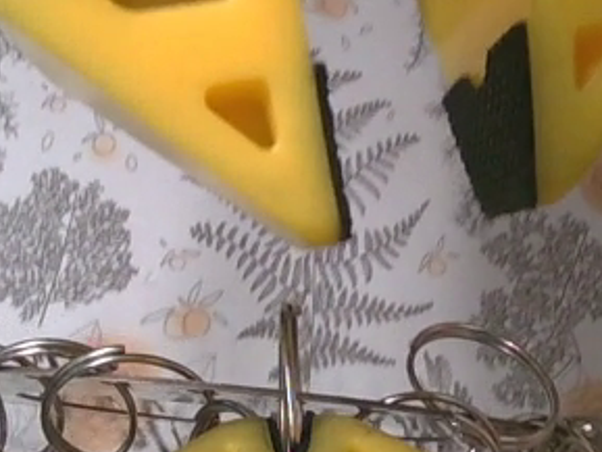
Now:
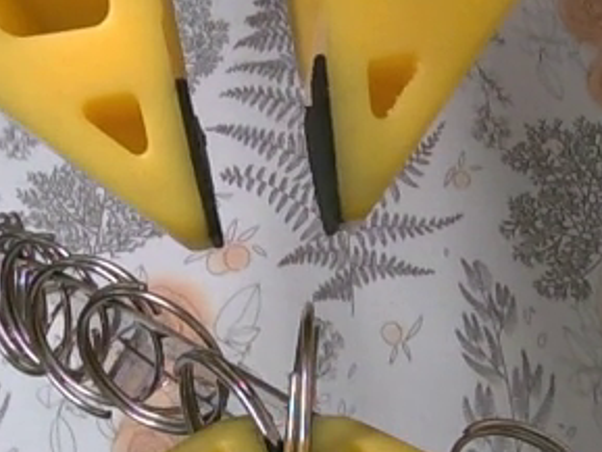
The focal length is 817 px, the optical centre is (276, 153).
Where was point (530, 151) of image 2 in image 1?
[510, 243]
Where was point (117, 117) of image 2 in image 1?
moved
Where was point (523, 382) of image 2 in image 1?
out of view
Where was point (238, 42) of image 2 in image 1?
hidden
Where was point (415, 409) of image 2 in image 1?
out of view
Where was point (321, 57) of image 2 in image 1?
moved
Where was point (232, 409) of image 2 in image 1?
out of view
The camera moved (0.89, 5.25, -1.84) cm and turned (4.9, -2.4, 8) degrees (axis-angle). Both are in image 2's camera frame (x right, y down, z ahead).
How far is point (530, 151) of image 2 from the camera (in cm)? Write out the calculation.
In image 1: (510, 243)
Lens distortion: small
Without the rotation = (510, 243) rotated by (-4.9, 2.4, -8) degrees = (566, 279)
Disparity in y = 279 − 151 = 128 px
Pixels from centre = 279 − 153 = 126 px
Depth = (focal length × move down − pixels from centre × move ahead) / disparity = (817 × 5.25 − 126 × (-1.84)) / 128 = (4289.25 − (-231.84)) / 128 = 4521.09 / 128 = 35.3 cm
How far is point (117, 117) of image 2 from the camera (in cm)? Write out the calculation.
In image 1: it moved, so can't triangulate
Depth by eye ≈ 7.8 cm
